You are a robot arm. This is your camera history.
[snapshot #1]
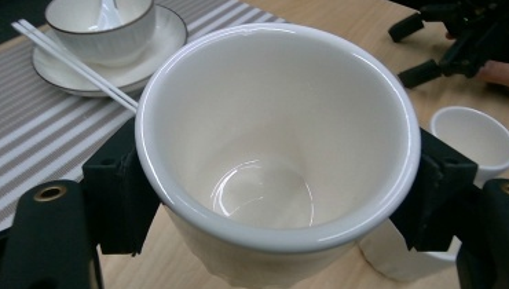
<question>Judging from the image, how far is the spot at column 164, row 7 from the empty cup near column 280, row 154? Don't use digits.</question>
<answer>thirty-five centimetres</answer>
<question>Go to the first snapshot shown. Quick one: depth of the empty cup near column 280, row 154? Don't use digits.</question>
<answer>fourteen centimetres</answer>
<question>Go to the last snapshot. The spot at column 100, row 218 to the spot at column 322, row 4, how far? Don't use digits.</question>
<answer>forty-nine centimetres</answer>
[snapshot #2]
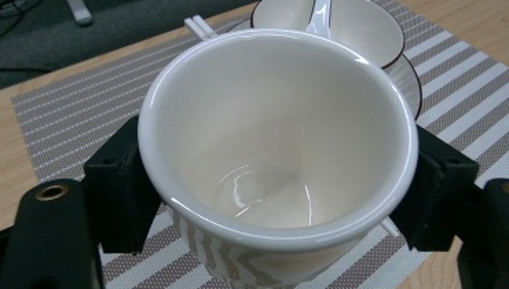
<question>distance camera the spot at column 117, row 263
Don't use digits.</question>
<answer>nineteen centimetres</answer>
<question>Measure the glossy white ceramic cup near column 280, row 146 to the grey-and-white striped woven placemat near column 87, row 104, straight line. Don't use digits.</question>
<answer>twenty-one centimetres</answer>
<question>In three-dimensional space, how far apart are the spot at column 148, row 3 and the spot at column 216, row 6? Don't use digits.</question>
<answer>thirty-six centimetres</answer>
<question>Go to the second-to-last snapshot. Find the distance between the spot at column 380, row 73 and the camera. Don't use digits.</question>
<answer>nine centimetres</answer>
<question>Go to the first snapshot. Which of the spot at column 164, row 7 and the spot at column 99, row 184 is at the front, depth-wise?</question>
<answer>the spot at column 99, row 184</answer>
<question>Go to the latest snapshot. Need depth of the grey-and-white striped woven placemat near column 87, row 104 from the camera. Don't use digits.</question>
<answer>twenty-six centimetres</answer>
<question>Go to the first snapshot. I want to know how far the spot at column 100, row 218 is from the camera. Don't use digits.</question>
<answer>eight centimetres</answer>
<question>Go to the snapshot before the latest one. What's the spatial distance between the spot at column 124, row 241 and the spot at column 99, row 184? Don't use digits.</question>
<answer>two centimetres</answer>
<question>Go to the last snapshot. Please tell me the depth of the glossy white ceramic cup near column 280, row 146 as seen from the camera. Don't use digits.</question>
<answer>thirteen centimetres</answer>
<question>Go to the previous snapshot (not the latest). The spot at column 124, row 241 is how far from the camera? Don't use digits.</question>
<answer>eight centimetres</answer>
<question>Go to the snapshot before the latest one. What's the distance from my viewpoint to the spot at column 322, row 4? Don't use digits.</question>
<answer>forty-seven centimetres</answer>
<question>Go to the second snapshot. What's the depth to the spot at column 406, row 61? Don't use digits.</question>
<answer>twenty-seven centimetres</answer>
